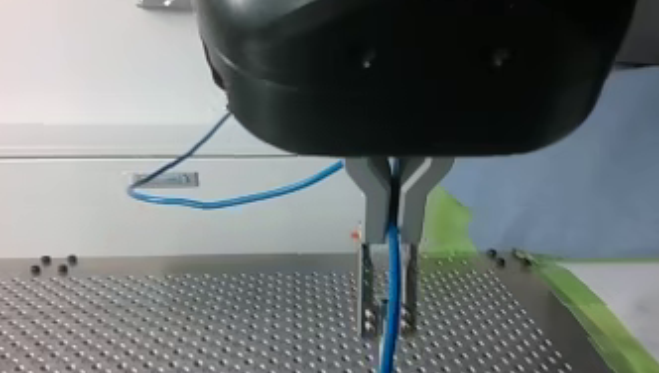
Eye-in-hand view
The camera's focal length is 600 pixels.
> checking depth order, the spot at (118, 131) or the spot at (620, 151) nearer the camera?
Options: the spot at (118, 131) | the spot at (620, 151)
the spot at (620, 151)
> checking depth order, the spot at (594, 127) or the spot at (78, 52) nearer the camera?
Options: the spot at (594, 127) | the spot at (78, 52)
the spot at (594, 127)
> checking depth order, the spot at (255, 286) or the spot at (608, 96) nearer the camera?
Options: the spot at (255, 286) | the spot at (608, 96)
the spot at (255, 286)
> How far back from the lens is the spot at (298, 241)?
Options: 68.2 centimetres | 119.8 centimetres
119.8 centimetres
